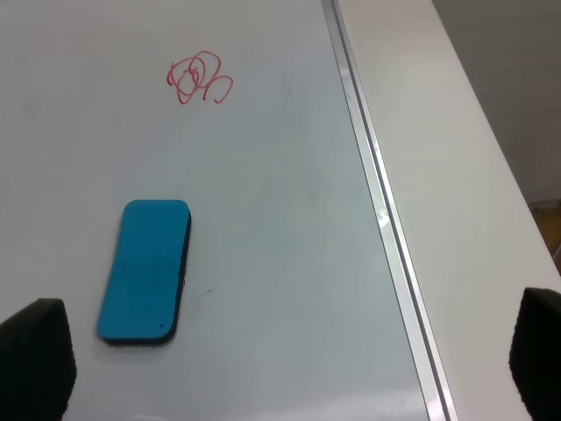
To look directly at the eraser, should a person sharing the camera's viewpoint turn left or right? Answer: left
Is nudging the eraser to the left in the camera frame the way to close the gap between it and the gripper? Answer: no
